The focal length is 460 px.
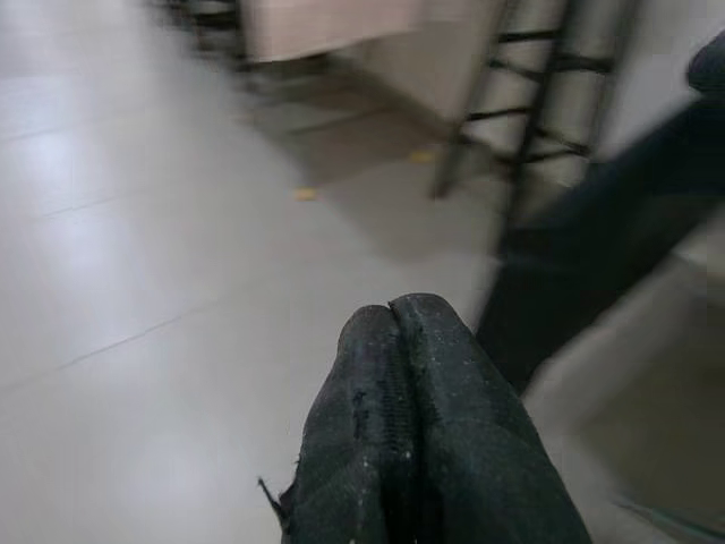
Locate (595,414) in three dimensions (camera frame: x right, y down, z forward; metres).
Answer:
(0.439, 0.289, 0.875)

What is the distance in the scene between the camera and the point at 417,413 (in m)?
0.065

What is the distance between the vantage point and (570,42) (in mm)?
874

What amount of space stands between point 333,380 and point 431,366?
0.016m

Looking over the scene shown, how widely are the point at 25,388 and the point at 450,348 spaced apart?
1007mm

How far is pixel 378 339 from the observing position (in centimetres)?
7.6

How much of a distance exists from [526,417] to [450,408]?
0.011 meters

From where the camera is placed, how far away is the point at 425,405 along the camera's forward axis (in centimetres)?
6.5

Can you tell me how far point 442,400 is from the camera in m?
0.063

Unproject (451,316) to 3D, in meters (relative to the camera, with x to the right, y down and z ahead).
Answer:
(0.015, 0.009, 0.082)

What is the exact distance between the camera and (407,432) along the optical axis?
61 millimetres

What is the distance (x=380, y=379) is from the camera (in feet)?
0.219

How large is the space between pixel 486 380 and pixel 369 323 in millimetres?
24

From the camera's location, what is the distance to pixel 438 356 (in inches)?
2.73

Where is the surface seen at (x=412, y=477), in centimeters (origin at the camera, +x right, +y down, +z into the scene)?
(0.6, 2.8, 5.9)

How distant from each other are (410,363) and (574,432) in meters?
0.913

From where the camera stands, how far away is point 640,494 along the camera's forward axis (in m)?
0.793
